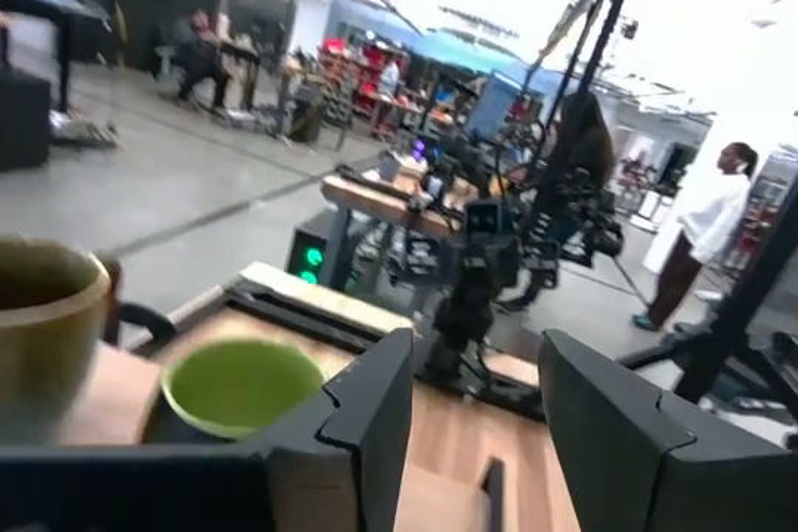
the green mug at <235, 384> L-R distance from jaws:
left 13.4 centimeters
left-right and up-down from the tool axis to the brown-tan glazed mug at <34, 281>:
left 26.5 centimeters, down 5.2 centimeters
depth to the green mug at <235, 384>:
28.6 centimeters
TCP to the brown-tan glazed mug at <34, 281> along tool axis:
17.9 centimeters
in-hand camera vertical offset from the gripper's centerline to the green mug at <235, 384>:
down 10.7 centimeters
